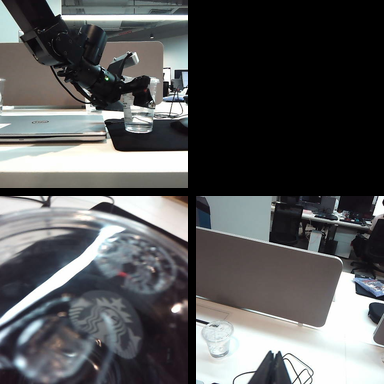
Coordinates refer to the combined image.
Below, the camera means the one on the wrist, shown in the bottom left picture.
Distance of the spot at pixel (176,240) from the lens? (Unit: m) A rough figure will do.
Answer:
Its depth is about 0.30 m.
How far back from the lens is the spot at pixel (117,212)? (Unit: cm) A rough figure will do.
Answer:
About 33 cm from the camera.
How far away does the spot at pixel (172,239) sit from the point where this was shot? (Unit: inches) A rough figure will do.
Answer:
The spot at pixel (172,239) sits about 12 in away.
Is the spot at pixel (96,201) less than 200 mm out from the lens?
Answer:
No
